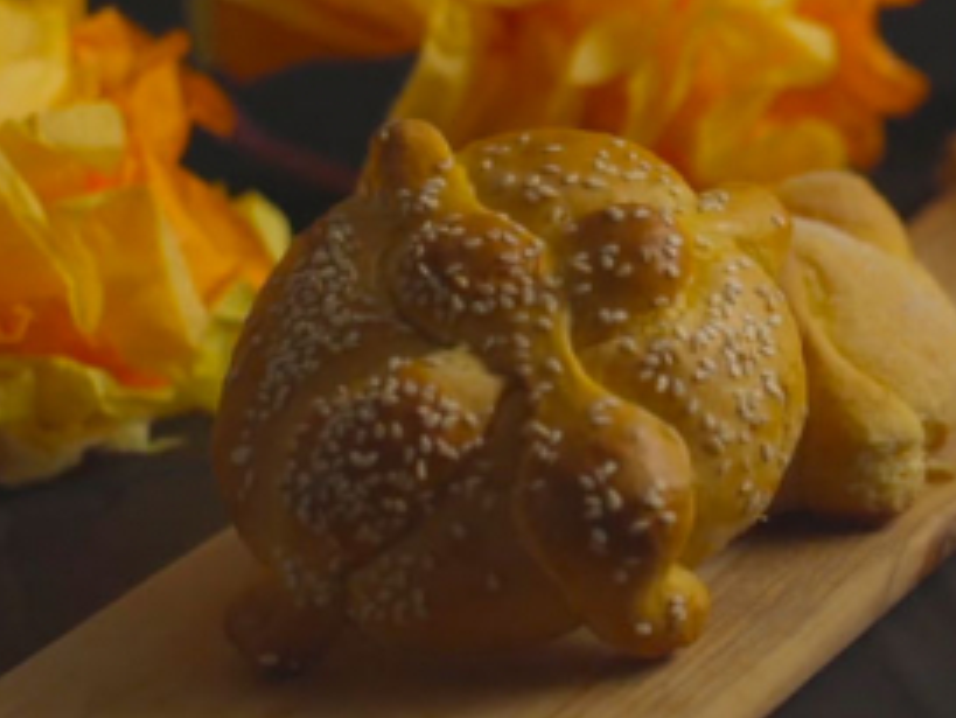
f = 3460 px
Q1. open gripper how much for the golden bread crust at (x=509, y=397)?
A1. 11.6 centimetres

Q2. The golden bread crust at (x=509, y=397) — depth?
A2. 69.9 centimetres

